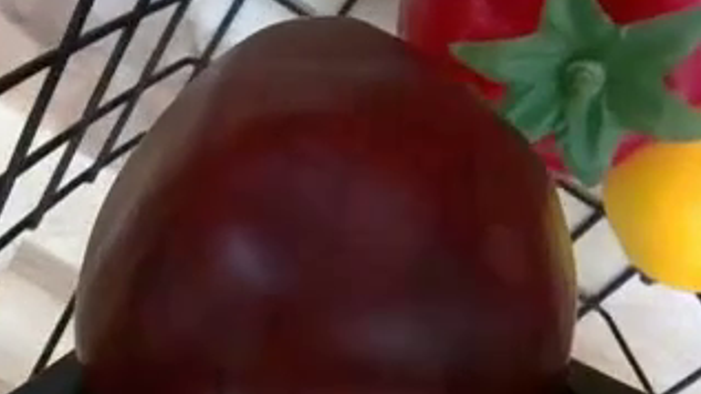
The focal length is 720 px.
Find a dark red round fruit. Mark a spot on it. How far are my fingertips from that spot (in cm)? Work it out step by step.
Where the fingertips would meet: at (326, 385), depth ≈ 10.9 cm
Dark red round fruit: at (319, 280), depth ≈ 7.5 cm
Forward = object depth - fingertip depth = 7.5 - 10.9 = -3.4 cm
Right of the fingertips ≈ -0.4 cm
Down from the fingertips ≈ -1.7 cm
Straight-line distance = √(forward² + right² + down²) = √((-3.4)² + (-0.4)² + (-1.7)²) = 3.8 cm
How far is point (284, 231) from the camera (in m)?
0.075
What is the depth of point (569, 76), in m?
0.132
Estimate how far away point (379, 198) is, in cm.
7.6
